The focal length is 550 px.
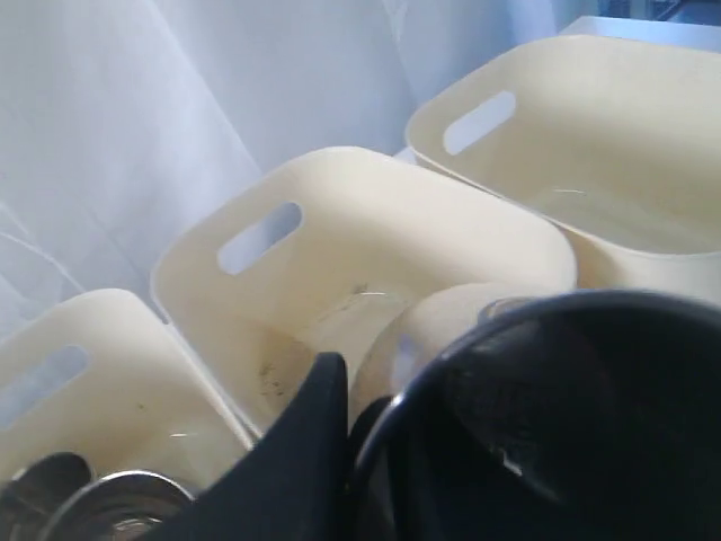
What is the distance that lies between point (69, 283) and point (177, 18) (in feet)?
0.92

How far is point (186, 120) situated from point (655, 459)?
0.52 meters

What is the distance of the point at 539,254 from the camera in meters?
0.30

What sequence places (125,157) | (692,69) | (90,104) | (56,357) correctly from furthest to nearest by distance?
(125,157) → (90,104) → (56,357) → (692,69)

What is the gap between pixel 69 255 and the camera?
55.1cm

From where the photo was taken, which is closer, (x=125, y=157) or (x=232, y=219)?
(x=232, y=219)

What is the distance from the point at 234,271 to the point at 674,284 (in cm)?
29.3

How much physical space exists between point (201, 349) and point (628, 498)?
227 millimetres

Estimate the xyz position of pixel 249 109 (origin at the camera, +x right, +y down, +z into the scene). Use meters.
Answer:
(-0.117, -0.144, 0.589)

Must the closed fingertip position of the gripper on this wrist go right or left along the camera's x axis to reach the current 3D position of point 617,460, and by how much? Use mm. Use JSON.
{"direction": "right", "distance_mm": 65}

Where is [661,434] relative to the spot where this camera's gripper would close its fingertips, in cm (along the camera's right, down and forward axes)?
(7.2, 1.4, 1.7)

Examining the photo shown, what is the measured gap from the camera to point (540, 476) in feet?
0.54

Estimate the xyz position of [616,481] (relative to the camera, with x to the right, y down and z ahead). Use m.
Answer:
(0.066, 0.061, 0.144)

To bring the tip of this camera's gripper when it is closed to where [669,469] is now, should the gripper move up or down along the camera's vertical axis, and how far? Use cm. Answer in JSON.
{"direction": "down", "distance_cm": 2.1}

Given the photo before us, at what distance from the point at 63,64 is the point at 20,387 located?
0.27m

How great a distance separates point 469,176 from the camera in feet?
1.53

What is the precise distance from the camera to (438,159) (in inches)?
16.51

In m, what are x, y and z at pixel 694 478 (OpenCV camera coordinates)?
(0.075, 0.052, 0.126)

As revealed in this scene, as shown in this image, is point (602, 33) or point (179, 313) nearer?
point (179, 313)

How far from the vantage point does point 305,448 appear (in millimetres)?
80

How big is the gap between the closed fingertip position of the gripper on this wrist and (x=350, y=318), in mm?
364

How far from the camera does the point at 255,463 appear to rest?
0.08 m

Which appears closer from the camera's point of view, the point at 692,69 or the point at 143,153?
the point at 692,69

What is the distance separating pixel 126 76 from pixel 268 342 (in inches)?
10.95

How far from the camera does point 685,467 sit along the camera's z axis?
0.13 meters

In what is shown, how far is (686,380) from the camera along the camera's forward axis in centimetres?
13.4

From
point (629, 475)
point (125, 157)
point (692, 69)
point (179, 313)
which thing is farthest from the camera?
point (125, 157)
